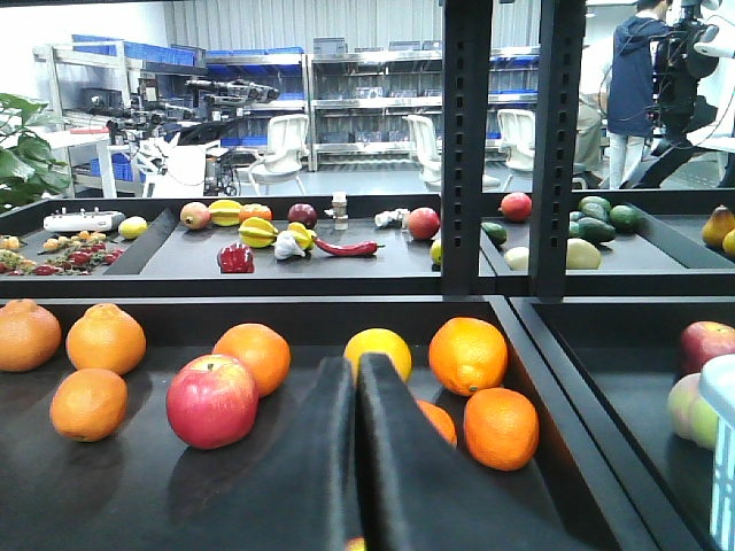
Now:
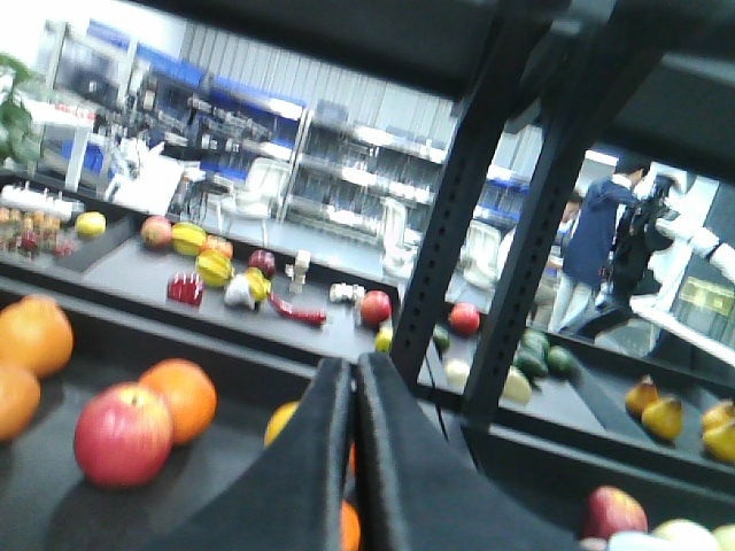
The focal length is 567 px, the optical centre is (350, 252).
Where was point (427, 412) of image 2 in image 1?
[495, 305]
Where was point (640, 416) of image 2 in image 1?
[720, 244]
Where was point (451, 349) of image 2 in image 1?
[509, 237]
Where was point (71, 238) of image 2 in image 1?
[119, 242]
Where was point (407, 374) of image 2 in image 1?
[464, 274]
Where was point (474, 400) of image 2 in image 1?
[540, 275]
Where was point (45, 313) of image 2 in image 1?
[110, 315]
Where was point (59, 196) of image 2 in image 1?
[96, 213]
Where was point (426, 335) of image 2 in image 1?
[475, 229]
